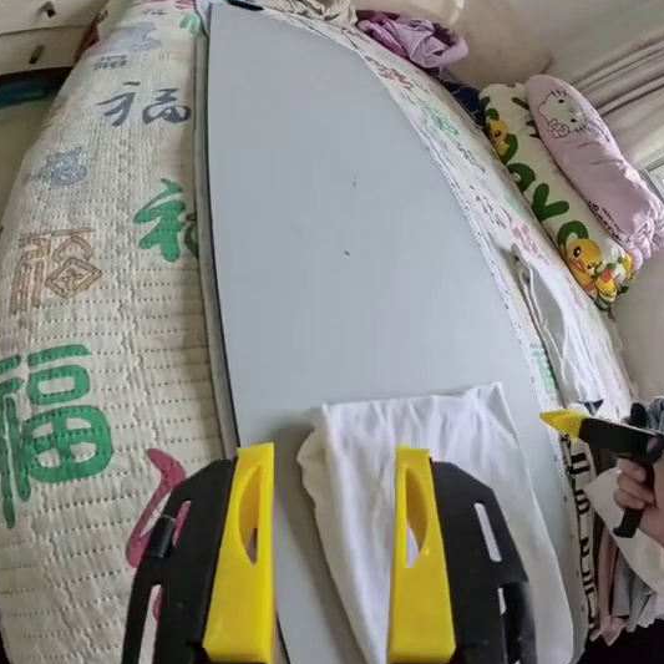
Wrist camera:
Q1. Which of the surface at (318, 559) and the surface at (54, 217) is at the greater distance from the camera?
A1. the surface at (54, 217)

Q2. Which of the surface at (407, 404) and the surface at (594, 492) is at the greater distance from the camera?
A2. the surface at (594, 492)

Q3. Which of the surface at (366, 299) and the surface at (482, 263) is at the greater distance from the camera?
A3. the surface at (482, 263)

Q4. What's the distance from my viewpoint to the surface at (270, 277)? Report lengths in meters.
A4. approximately 0.270 meters

